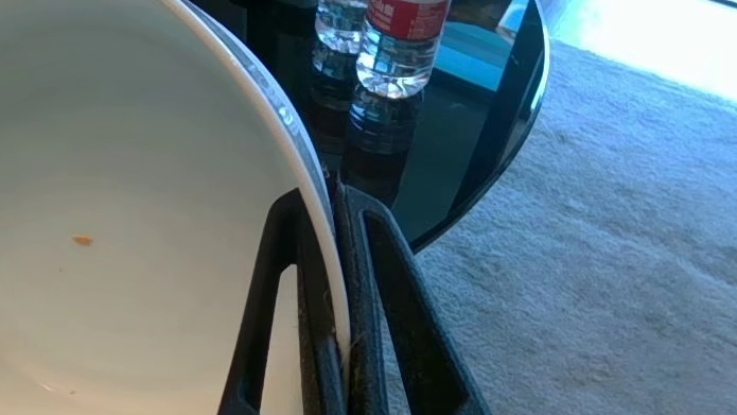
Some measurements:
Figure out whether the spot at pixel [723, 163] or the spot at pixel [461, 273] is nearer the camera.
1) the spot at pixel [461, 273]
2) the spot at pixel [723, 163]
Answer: 1
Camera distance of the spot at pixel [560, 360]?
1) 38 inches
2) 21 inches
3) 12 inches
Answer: 1
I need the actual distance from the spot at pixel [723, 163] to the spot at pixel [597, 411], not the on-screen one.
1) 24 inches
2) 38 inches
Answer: 1
